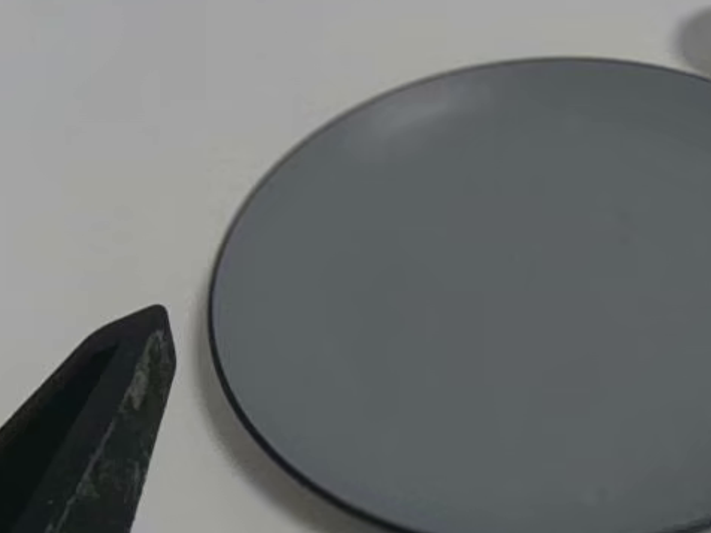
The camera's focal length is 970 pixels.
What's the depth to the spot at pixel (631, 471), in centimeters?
The spot at pixel (631, 471) sits about 27.2 cm away.

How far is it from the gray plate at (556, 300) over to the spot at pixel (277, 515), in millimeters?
About 116 mm, straight-line.

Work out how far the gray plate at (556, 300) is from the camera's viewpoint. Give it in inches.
Estimated at 12.7 in.

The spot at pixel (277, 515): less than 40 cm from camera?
Yes.

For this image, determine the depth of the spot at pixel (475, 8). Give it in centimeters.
Approximately 47.2 cm.

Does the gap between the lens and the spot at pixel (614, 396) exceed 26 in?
No.

